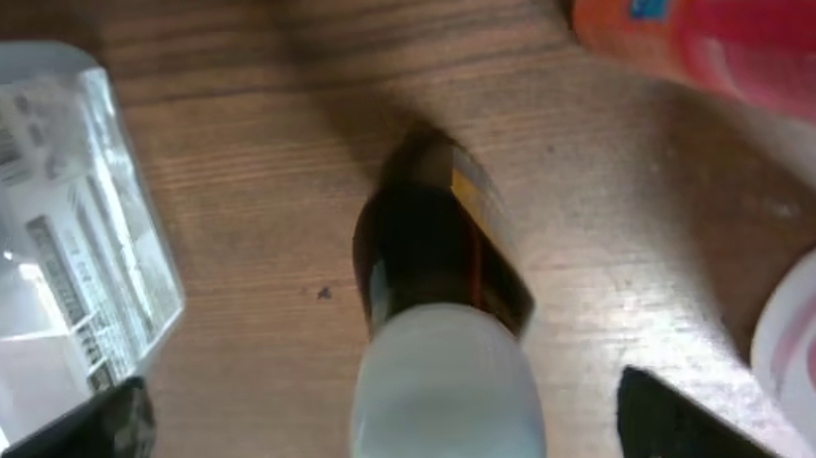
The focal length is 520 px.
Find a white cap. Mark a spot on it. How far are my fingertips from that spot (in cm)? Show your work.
Where the fingertips would meet: at (363, 405), depth ≈ 9.5 cm
White cap: at (449, 434), depth ≈ 7.2 cm
Forward = object depth - fingertip depth = 7.2 - 9.5 = -2.3 cm
Right of the fingertips ≈ 1.2 cm
Down from the fingertips ≈ -0.4 cm
Distance = sqrt(forward^2 + right^2 + down^2) = sqrt((-2.3)^2 + 1.2^2 + (-0.4)^2) = 2.6 cm
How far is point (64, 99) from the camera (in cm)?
14.0
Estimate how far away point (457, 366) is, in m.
0.074
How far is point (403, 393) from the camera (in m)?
0.074
